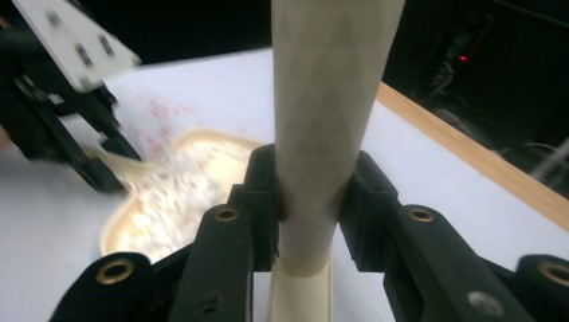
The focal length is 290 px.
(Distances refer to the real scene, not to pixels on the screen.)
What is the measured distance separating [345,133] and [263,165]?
0.030 metres

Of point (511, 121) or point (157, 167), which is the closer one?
point (157, 167)

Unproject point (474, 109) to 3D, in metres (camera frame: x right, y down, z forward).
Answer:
(1.125, -0.304, 1.712)

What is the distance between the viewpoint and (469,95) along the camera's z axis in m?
1.736

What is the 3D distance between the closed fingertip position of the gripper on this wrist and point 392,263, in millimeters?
47

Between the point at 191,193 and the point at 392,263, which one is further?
the point at 191,193

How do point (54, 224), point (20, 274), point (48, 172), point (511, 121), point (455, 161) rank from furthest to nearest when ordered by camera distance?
point (511, 121), point (455, 161), point (48, 172), point (54, 224), point (20, 274)

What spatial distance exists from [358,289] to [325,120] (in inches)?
8.15

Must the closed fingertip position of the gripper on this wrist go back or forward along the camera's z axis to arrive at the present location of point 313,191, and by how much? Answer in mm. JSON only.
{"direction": "back", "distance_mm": 30}

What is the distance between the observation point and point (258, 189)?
77mm

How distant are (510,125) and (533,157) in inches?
8.08

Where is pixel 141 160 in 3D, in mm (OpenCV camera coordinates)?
(-144, 0, 294)

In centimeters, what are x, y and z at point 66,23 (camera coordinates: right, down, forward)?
(-12.7, -8.1, 17.0)

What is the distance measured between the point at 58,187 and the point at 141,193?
73 millimetres

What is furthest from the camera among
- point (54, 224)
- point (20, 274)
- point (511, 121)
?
point (511, 121)

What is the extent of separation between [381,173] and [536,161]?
5.762 ft

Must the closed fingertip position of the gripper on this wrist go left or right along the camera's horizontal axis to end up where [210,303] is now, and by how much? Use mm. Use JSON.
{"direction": "left", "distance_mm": 21}

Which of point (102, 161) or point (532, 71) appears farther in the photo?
point (532, 71)

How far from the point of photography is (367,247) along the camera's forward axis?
80 mm

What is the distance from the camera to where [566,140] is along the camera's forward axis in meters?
1.252

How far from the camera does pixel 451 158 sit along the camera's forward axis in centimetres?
38.2

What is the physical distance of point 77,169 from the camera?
23.7 cm

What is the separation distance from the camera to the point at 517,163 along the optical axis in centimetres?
145.8

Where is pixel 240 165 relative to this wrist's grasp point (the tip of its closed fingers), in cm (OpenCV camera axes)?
(-5.6, -0.1, 20.5)

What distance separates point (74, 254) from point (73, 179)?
0.268 ft

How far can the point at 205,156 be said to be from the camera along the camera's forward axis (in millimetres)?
319

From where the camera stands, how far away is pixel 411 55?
55.70 inches
